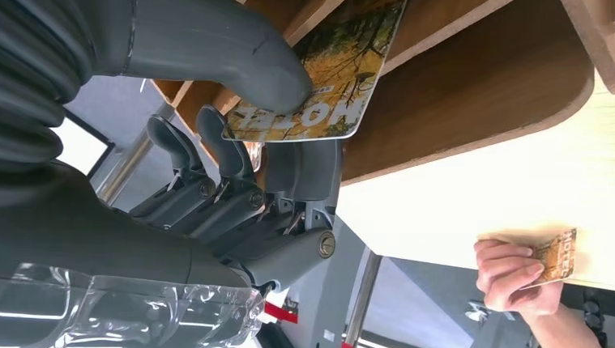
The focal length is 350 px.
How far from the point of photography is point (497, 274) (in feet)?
1.311

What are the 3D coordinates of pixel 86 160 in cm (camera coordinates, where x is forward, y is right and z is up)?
(281.8, -182.2, 11.1)

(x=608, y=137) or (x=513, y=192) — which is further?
(x=513, y=192)

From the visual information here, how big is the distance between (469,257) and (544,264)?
0.133m

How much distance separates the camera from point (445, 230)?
476 millimetres

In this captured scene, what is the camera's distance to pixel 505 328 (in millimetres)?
3174

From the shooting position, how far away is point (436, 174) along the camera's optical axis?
38.0 centimetres

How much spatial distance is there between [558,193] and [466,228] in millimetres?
138

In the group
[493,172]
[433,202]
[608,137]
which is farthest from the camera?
[433,202]

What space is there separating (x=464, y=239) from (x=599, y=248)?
0.141 metres

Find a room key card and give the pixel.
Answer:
(326, 71)

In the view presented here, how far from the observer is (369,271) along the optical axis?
2154mm

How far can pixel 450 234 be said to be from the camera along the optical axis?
0.479m

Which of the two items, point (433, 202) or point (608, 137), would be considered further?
point (433, 202)

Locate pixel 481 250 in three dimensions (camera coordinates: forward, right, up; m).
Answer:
(0.435, 0.216, -0.095)

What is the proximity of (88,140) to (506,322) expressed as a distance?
3.991 metres

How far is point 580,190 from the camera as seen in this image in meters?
0.312

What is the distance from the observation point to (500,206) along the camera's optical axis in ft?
1.249
